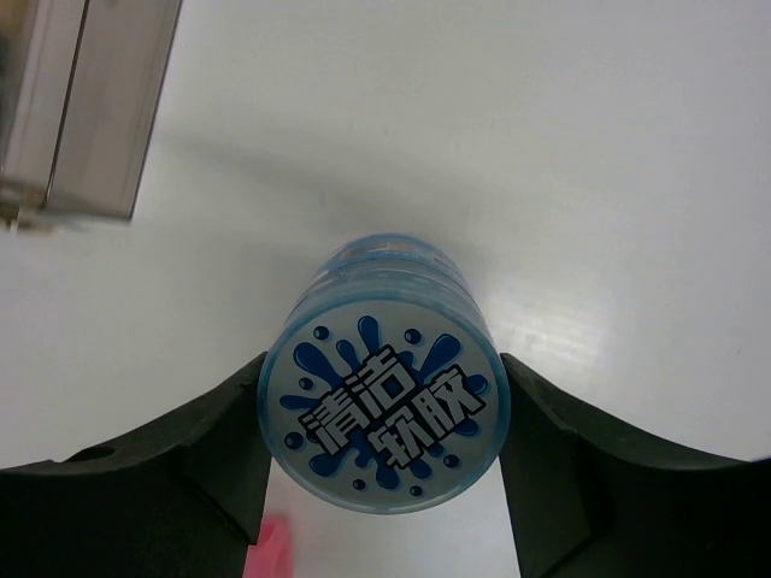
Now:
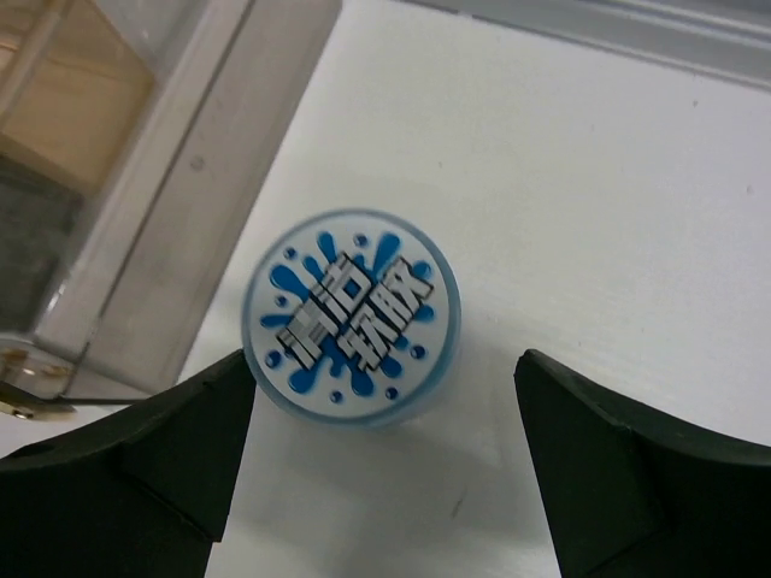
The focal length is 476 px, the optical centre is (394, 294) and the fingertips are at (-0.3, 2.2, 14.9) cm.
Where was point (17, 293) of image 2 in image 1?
out of view
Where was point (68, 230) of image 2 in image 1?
[2, 74]
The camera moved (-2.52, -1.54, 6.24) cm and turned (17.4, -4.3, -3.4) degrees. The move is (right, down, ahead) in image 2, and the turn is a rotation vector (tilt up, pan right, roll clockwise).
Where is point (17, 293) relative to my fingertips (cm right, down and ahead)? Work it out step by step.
Match in image 1: out of view, so can't triangulate
Depth ≈ 20.7 cm
Right of the camera ≈ -16.6 cm
Down from the camera ≈ -0.1 cm
From the fingertips = (right, down, depth) - fingertips = (-16.6, -0.1, 20.7) - (-0.3, 2.2, 14.9) = (-16.3, -2.3, 5.8) cm
Between the fingers? no
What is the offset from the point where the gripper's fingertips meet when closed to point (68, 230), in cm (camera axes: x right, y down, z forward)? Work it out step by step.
Match in image 1: (2, 74)
Lens distortion: small
Without the rotation = (2, 74) rotated by (-17.4, 4.3, 3.4) degrees = (97, 221)
Disparity in x = 97 - 68 = 29 px
Pixels from centre = 97 - 394 = -297 px
Depth = (focal length · move right - pixels from centre · move ahead) / disparity = (476 · (-2.52) - (-297) · 6.24) / 29 = (-1199.52 - (-1853.28)) / 29 = 653.76 / 29 = 22.5 cm
Right of the camera ≈ -15.7 cm
Down from the camera ≈ -3.1 cm
From the fingertips = (right, down, depth) - fingertips = (-15.7, -3.1, 22.5) - (-0.3, 2.2, 14.9) = (-15.4, -5.3, 7.6) cm
Between the fingers? no
